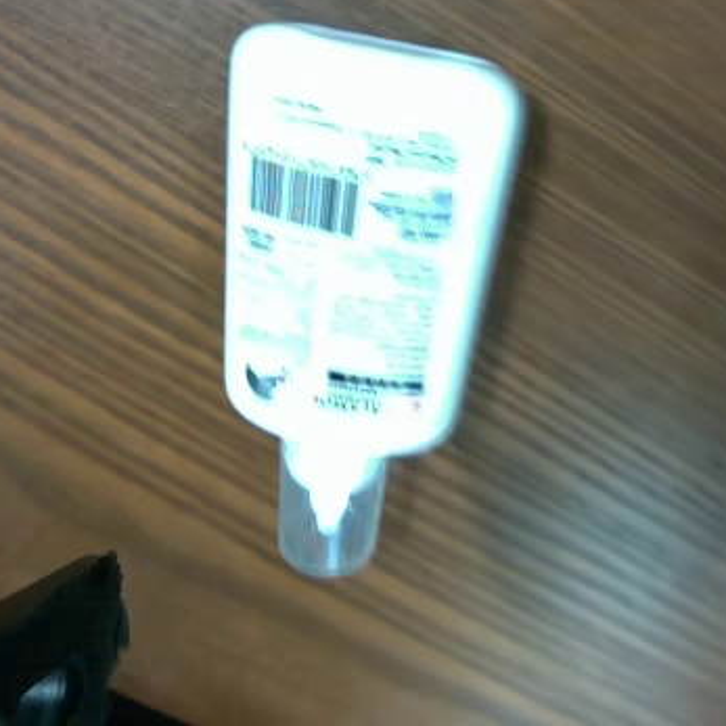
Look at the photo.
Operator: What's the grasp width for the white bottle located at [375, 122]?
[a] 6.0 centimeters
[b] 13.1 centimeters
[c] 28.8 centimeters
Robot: [a] 6.0 centimeters
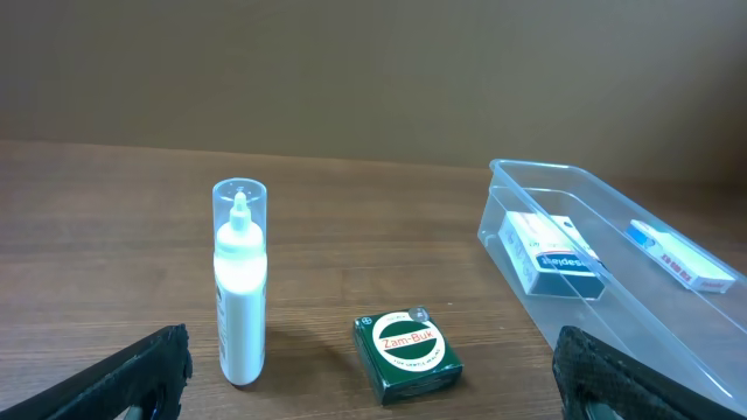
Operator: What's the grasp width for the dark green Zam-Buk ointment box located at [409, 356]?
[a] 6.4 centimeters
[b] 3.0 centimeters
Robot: [a] 6.4 centimeters
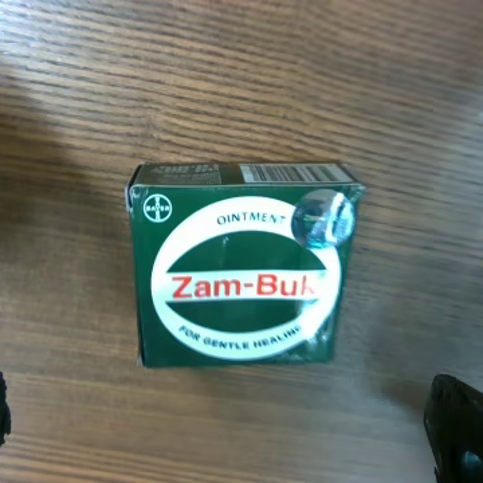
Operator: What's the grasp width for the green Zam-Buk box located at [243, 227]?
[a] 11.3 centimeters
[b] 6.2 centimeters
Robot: [b] 6.2 centimeters
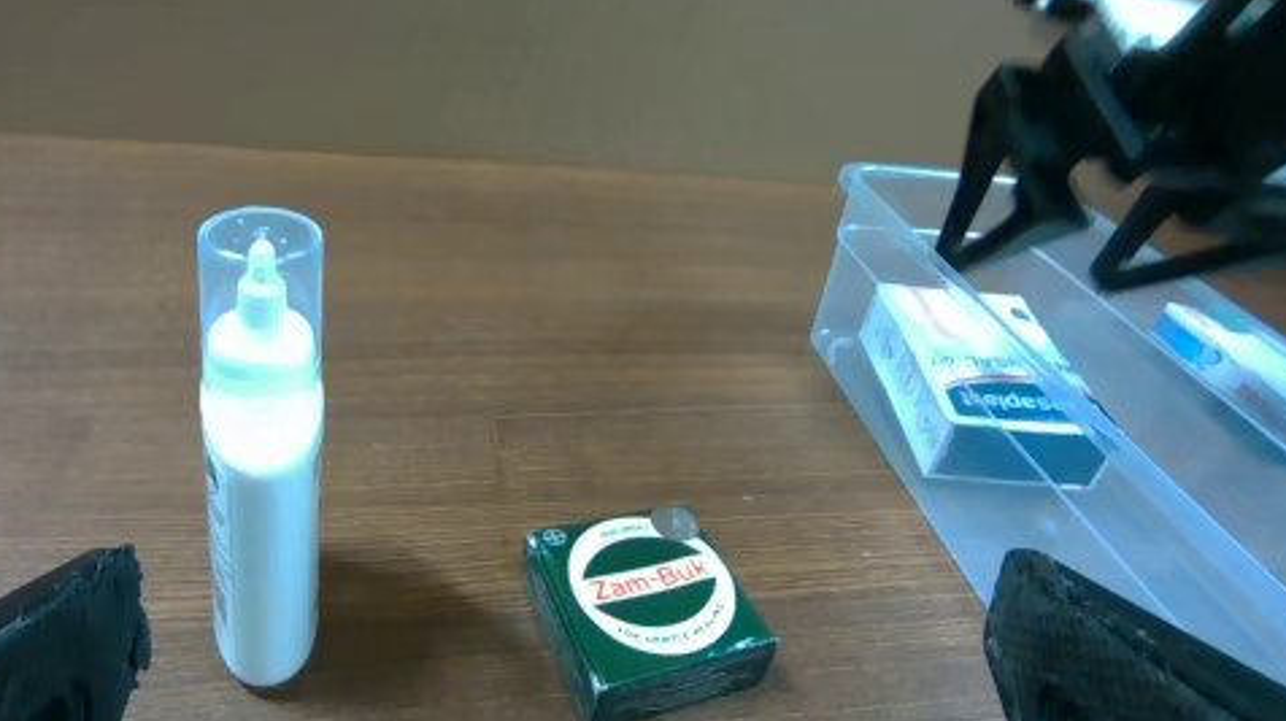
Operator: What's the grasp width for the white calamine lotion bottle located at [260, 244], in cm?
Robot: 2.7 centimeters.
